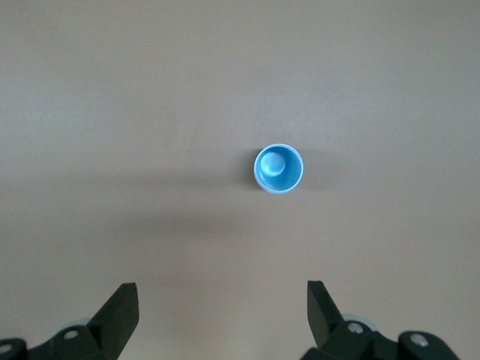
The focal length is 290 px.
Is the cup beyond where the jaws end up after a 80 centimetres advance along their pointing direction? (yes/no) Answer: No
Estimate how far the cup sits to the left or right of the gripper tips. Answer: 8.7 centimetres to the right
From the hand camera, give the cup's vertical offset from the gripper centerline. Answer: 4.8 centimetres up
